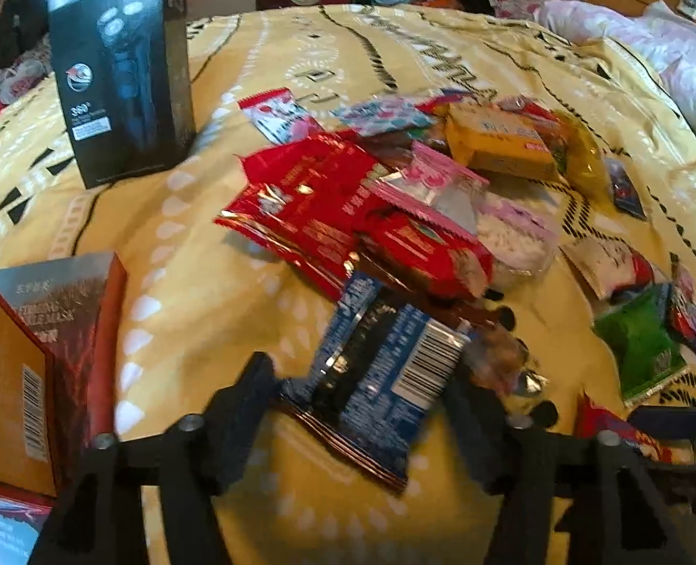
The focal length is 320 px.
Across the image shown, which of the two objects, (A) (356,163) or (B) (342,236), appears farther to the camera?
(A) (356,163)

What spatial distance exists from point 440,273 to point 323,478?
0.094 meters

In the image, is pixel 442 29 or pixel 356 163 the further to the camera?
pixel 442 29

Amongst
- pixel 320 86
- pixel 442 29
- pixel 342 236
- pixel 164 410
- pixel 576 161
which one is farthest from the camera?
pixel 442 29

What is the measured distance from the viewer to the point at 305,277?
0.156 meters

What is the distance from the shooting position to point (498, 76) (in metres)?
0.412

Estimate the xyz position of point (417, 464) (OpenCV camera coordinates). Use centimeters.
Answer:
(2.6, 7.0, 10.8)

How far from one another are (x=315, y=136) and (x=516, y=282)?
148mm

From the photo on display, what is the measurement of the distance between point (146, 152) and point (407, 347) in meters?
0.225

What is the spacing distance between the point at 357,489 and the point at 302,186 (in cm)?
14.3

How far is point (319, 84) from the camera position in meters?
0.314

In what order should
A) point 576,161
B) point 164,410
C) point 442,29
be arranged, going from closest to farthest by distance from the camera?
point 164,410, point 576,161, point 442,29

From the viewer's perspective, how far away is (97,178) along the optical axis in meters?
0.190

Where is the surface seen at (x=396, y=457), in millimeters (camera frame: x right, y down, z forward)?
(17, 63, 103)

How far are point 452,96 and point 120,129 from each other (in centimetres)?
28.5

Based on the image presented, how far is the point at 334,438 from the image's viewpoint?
10.9 cm

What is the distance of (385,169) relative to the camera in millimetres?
178

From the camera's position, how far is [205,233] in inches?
6.59

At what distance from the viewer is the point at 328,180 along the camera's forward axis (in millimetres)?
169

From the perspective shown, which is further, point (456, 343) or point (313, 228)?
point (313, 228)

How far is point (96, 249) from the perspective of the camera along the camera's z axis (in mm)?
151

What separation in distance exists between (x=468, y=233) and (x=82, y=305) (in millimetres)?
197

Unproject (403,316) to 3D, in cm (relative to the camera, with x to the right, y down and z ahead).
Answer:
(1.9, 1.2, 11.3)
